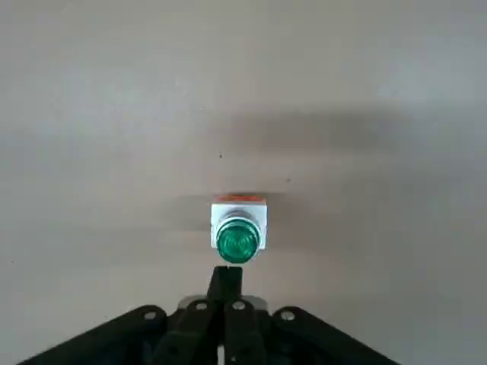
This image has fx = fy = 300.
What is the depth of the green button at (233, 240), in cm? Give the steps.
Real span ≈ 2.6 cm
Edge pixels: (217, 239), (258, 243)
Span in pixels = √((258 - 217)² + (243 - 239)²) = 41 px
Depth = focal length · real span / span in pixels = 300 · 2.6 / 41 = 19.0 cm
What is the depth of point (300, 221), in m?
0.246
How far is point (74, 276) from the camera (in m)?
0.258
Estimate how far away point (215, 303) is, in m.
0.117
